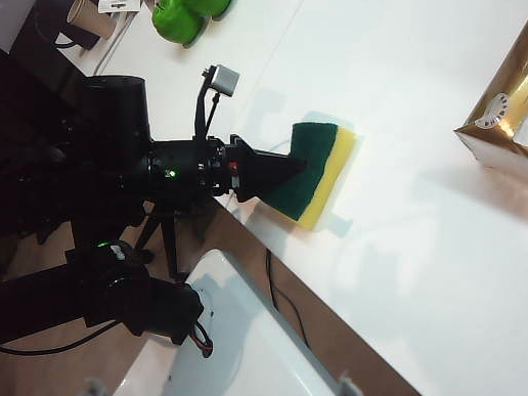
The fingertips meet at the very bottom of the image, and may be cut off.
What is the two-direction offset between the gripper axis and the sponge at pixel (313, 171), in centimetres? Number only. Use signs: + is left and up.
[-4.7, -13.5]
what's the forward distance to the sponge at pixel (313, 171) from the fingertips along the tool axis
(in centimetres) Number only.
35.8
